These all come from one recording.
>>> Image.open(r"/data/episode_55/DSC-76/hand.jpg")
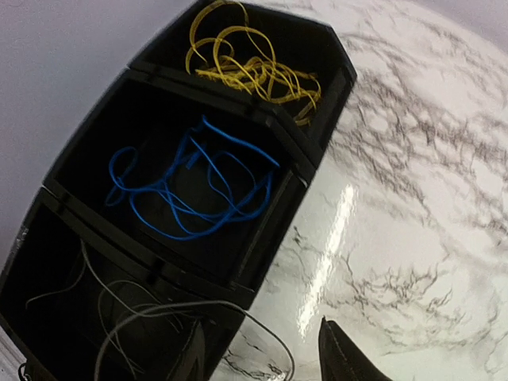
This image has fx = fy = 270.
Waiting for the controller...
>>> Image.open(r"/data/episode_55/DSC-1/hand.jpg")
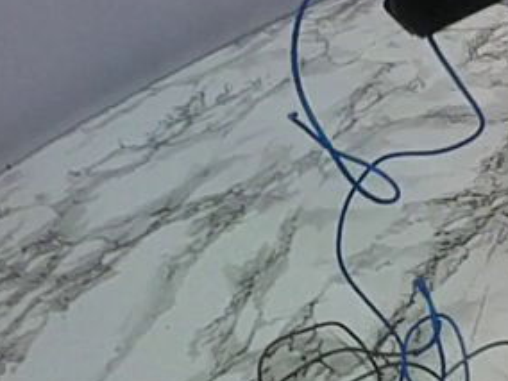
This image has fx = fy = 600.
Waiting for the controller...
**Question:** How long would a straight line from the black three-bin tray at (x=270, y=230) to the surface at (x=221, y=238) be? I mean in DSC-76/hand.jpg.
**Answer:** Approximately 5.5 centimetres

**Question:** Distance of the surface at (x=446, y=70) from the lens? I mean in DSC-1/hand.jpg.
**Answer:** Approximately 51.2 centimetres

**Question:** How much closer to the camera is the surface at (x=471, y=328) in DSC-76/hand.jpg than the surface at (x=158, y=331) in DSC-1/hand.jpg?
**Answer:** 16.8 centimetres

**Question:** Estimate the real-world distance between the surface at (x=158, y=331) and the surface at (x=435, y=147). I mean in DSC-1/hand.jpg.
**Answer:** Approximately 23.6 centimetres

